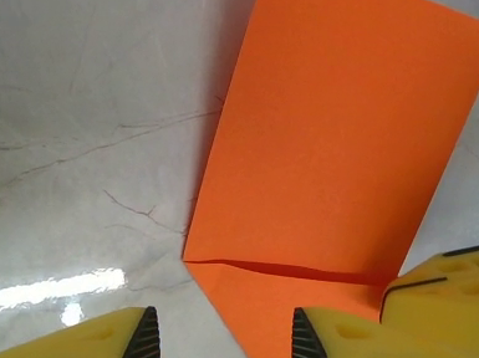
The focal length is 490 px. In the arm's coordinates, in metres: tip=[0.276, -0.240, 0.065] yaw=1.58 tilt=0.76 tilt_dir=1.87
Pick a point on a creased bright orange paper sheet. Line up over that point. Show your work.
Creased bright orange paper sheet: pixel (358, 76)
Where the gripper would land: (99, 249)
Gap right in the picture ≈ 0.075 m
Gap up in the picture ≈ 0.040 m
Picture right, in the arm's axes = (cos(yaw), sin(yaw)) = (cos(1.58), sin(1.58)) = (-0.009, 1.000)
Picture up, in the arm's axes = (-sin(yaw), cos(yaw)) = (-1.000, -0.009)
Move = gap right * picture right + gap up * picture up = 0.075 * (-0.009, 1.000) + 0.040 * (-1.000, -0.009) = (-0.041, 0.075) m
Target = tip + move = (0.276, -0.240) + (-0.041, 0.075) = (0.235, -0.165) m
Length of the move = sqrt((-0.041)^2 + 0.075^2) = 0.085 m
Lined up already (within 0.02 m)? 0.085 >= 0.02, so no
